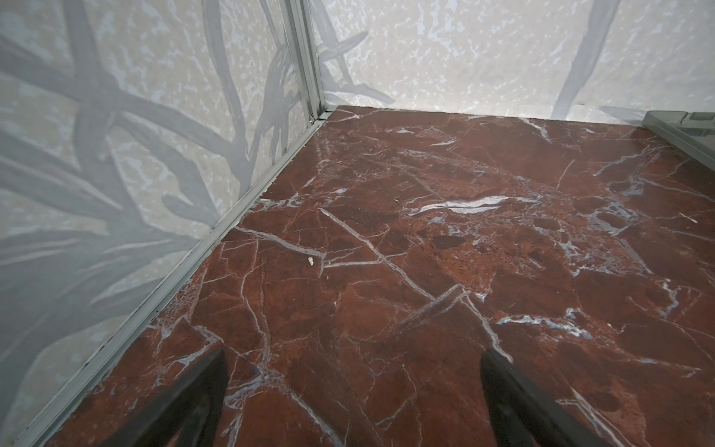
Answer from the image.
the aluminium frame post at (305, 61) horizontal offset from tool tip (cm; positive means left): 7.8
Hand cam up/down from the gripper axis for the aluminium frame post at (305, 61): up
fingertips to the aluminium frame post at (305, 61) along approach axis (cm): 42.2
